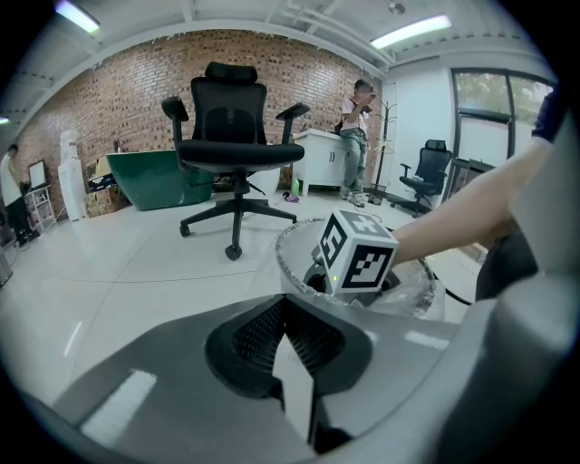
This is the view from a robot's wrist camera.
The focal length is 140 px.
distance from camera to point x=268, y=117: 1.504m
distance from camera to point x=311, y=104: 1.564m
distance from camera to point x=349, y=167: 1.415m
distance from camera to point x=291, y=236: 0.234m
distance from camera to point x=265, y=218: 0.962m
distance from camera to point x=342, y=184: 1.755m
